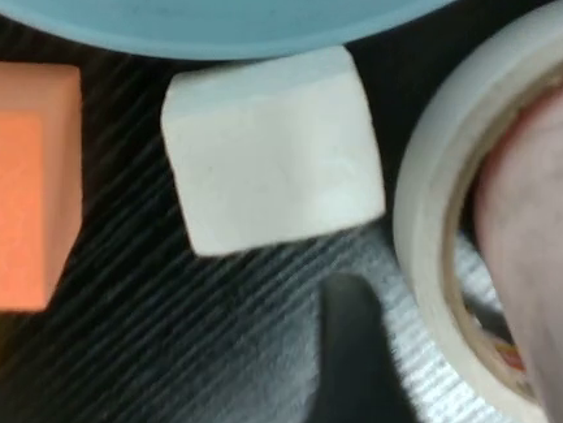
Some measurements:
For my lab report, what is the width of the white block at x=271, y=143? Tell me briefly. I'd say 34 mm.
Depth reading at the white block at x=271, y=143? Tell me briefly. Approximately 137 mm.
